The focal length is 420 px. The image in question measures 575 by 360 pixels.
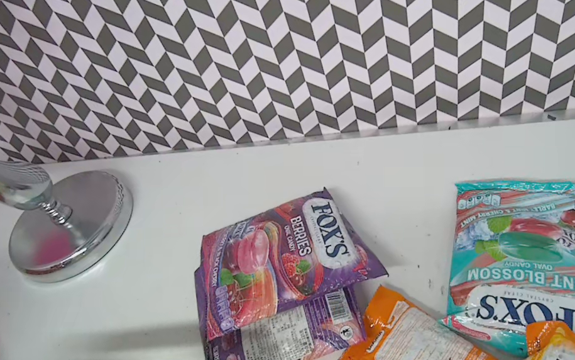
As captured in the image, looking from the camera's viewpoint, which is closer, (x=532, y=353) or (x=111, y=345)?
(x=532, y=353)

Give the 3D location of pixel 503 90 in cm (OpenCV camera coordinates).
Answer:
(25.4, -9.7, 47.8)

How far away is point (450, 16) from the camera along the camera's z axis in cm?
43.3

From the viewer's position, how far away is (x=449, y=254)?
402mm

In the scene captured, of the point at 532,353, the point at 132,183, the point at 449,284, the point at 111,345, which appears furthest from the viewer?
the point at 132,183

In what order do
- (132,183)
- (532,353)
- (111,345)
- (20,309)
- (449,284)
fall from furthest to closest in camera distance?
(132,183), (20,309), (111,345), (449,284), (532,353)

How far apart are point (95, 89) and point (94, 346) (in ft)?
0.993

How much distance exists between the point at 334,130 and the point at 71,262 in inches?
13.97

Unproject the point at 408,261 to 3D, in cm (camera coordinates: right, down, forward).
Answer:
(12.4, 7.7, 40.9)

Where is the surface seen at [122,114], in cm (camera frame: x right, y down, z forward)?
(-21.8, -7.9, 60.4)

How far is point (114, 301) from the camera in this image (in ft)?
1.600

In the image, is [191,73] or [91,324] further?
[191,73]

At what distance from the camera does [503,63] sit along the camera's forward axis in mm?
456

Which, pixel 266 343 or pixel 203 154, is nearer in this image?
pixel 266 343

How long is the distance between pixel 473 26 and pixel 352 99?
15.2 cm

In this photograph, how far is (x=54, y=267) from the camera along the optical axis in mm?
522

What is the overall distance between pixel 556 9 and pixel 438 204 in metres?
0.213

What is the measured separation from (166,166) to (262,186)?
152 mm

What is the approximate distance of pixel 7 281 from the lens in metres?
0.553

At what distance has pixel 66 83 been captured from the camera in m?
0.584

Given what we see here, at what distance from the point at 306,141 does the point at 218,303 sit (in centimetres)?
25.4

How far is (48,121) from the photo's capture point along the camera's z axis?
2.093ft

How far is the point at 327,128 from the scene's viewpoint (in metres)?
0.558
